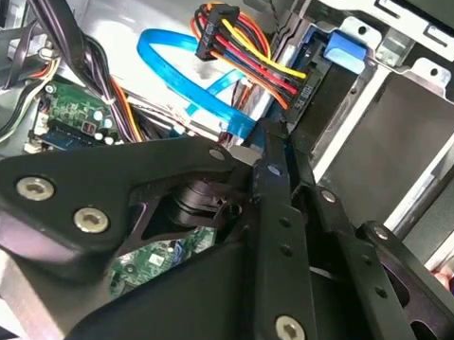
If this picture were projected onto a screen, which side would the disk at pixel (335, 104) be on for the audience in front: left or right? Answer: right
If the robot kept only the right half of the image, would the disk at pixel (335, 104) still be visible? Answer: yes
